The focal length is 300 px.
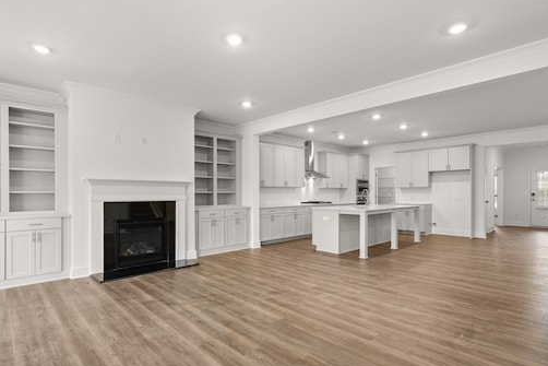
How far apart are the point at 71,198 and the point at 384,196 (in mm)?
9213

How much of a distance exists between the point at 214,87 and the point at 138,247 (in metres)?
2.82

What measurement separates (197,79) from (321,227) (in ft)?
12.5

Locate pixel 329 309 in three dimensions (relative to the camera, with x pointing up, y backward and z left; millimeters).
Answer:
(-1321, -3096, -561)

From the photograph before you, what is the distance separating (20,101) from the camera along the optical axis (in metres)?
4.17

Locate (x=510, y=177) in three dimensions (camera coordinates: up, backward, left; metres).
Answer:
(0.16, -11.12, -8.24)

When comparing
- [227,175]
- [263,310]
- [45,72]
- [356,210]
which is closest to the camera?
[263,310]

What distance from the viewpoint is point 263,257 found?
571cm

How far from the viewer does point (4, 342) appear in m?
2.26

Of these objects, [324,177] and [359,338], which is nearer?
[359,338]

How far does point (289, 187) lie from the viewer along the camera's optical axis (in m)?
8.38

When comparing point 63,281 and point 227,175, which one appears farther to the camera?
point 227,175

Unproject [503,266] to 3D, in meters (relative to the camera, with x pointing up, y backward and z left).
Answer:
(-1.37, -5.10, -3.72)

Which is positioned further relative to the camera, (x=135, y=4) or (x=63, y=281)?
(x=63, y=281)

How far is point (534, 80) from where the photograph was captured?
4.48m

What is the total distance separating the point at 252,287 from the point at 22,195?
3.82 metres

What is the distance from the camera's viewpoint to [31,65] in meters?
3.49

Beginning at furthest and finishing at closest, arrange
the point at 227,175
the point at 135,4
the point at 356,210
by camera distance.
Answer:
the point at 227,175 > the point at 356,210 > the point at 135,4

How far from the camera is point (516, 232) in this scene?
31.0 feet

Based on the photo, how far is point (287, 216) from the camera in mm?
7656

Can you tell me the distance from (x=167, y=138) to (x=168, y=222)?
1.47 meters

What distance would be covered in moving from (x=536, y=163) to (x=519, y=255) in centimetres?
634

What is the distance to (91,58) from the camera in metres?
3.39
